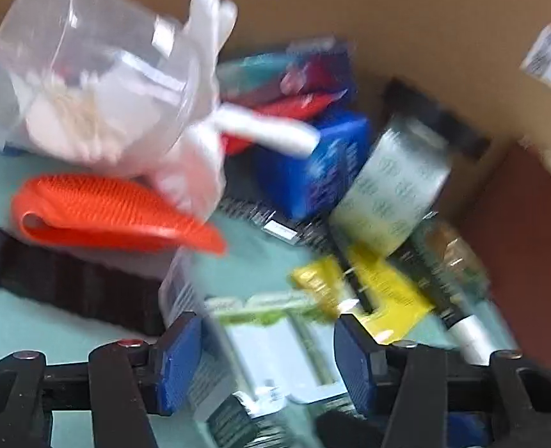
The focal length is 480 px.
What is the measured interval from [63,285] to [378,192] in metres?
0.173

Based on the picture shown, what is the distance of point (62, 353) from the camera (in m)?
0.163

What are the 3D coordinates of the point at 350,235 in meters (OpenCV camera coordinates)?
(0.046, 0.007, 0.294)

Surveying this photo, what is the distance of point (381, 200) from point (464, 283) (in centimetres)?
9.2

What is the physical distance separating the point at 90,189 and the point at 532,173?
29.6cm

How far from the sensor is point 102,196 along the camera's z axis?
0.645 feet

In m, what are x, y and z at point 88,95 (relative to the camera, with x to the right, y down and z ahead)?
(-0.079, -0.054, 0.185)

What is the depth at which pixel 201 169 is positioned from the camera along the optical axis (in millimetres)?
213

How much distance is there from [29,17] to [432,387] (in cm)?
21.9

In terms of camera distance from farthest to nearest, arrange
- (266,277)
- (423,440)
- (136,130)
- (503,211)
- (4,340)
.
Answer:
(503,211)
(266,277)
(136,130)
(4,340)
(423,440)

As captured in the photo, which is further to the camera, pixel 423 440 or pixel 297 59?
pixel 297 59

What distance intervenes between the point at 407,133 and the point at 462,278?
0.350ft

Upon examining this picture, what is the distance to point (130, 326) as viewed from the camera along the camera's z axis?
187 millimetres

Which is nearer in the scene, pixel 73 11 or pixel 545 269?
pixel 73 11

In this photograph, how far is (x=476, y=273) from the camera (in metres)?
0.309

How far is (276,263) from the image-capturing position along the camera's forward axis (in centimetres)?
25.9

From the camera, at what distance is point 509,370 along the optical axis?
8.6 centimetres

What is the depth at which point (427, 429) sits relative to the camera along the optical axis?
6.8 cm

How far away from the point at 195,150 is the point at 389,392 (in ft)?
0.461

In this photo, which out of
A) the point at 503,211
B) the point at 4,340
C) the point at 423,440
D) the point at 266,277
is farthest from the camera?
the point at 503,211

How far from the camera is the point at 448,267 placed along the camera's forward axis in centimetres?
30.0

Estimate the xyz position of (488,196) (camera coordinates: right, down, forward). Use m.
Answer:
(0.171, -0.021, 0.355)
